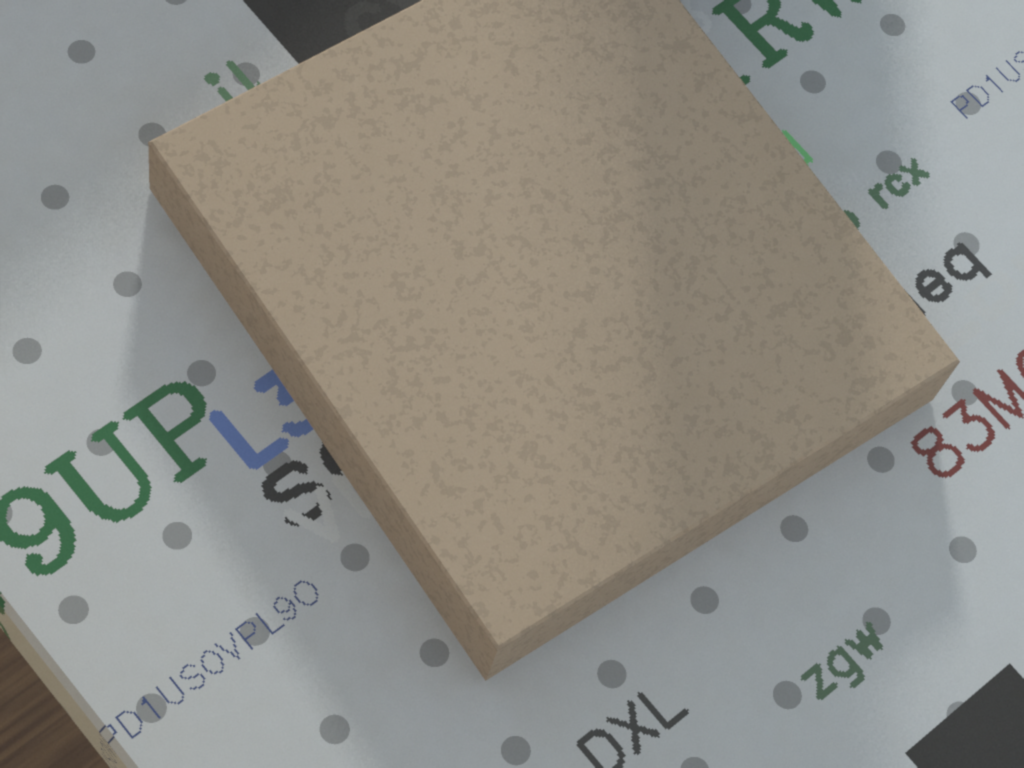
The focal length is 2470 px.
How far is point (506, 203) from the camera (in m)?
0.67
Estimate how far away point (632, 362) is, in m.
0.66
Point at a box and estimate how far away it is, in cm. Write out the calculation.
Position in the image: (545, 295)
Edge pixels: (381, 21), (727, 528)
Size in pixels = sqrt((727 - 381)^2 + (528 - 21)^2) = 614 px
Real size ≈ 17.1 cm
Distance from the camera = focal length * real size / size in pixels = 2470 * 17.1 / 614 = 68.8 cm
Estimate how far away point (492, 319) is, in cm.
66.0
